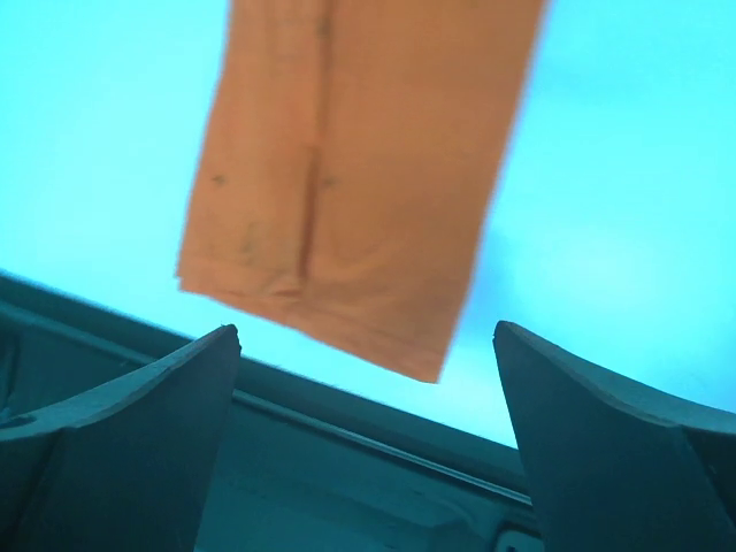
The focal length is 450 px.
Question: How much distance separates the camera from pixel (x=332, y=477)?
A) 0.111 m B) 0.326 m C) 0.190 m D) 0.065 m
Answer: B

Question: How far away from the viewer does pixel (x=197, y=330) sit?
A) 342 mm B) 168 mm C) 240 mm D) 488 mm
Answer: A

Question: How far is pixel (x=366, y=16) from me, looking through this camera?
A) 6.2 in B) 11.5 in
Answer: B

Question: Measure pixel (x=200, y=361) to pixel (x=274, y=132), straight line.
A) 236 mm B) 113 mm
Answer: A

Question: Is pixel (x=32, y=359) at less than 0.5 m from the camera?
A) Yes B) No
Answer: A

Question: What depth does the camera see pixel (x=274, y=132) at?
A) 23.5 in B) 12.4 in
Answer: B

